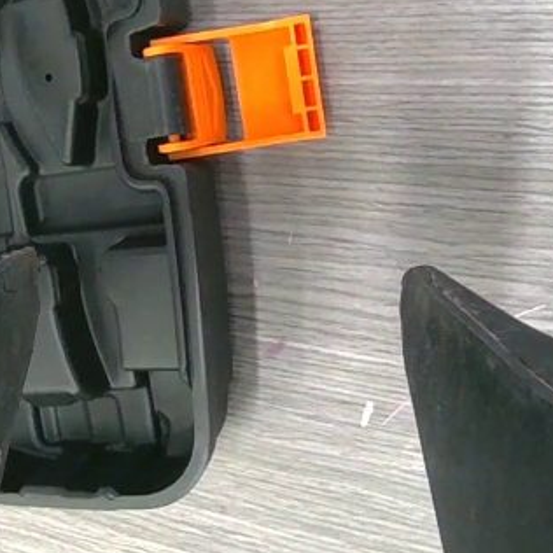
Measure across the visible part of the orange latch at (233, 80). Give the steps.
Actual size: about 3.7 cm
Opposite edges: (225, 28), (245, 148)
Size in pixels = sqrt((245 - 225)^2 + (148 - 28)^2) = 122 px
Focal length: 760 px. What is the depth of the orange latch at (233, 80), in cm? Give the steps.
Distance = focal length * actual size / size in pixels = 760 * 3.7 / 122 = 23.0 cm
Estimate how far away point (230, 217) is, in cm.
24.8
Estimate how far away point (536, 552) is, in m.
0.084
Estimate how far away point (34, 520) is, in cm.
30.1
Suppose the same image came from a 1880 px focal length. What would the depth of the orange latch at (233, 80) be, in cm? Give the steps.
Distance = focal length * actual size / size in pixels = 1880 * 3.7 / 122 = 57.0 cm
